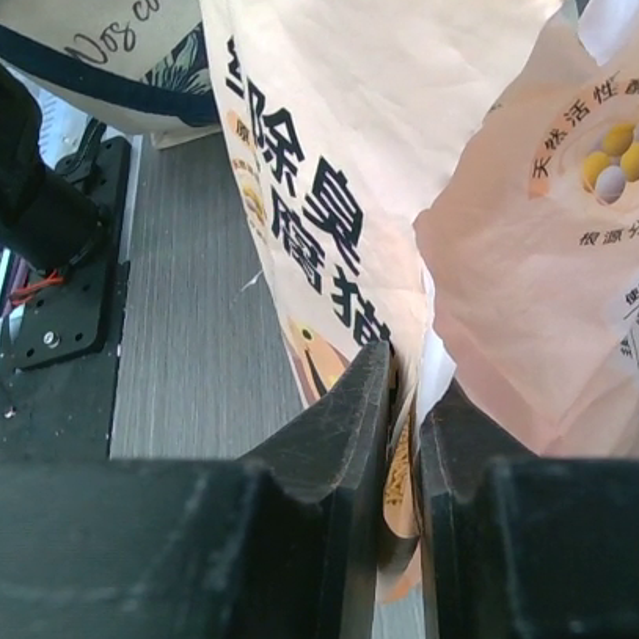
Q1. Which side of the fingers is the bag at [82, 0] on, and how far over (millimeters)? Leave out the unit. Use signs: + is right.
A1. -162

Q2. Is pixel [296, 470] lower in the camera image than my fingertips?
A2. yes

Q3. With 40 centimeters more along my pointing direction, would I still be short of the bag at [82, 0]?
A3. no

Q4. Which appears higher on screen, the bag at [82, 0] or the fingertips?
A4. the bag at [82, 0]

